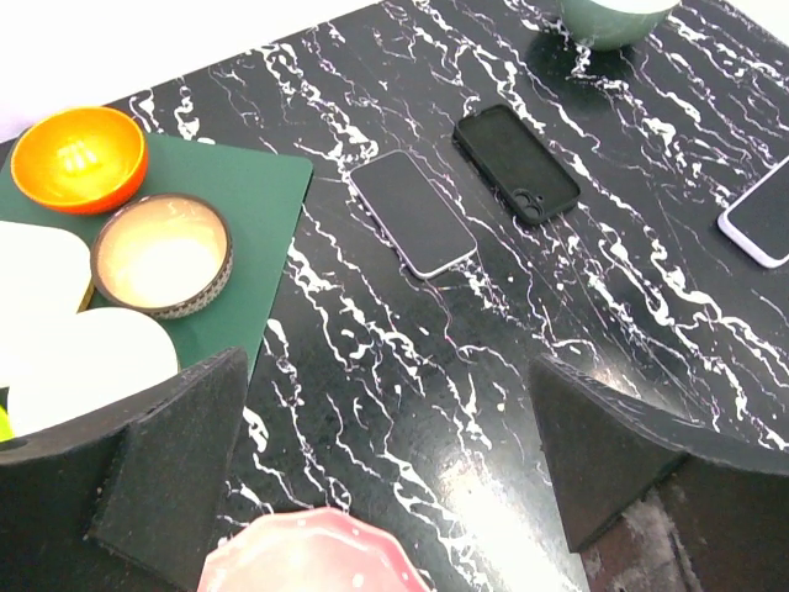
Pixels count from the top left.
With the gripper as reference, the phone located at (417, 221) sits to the right.
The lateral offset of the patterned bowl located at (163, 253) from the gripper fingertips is 20.7 cm left.
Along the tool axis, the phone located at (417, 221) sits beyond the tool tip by 28.9 cm.
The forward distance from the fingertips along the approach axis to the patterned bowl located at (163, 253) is 22.5 cm.
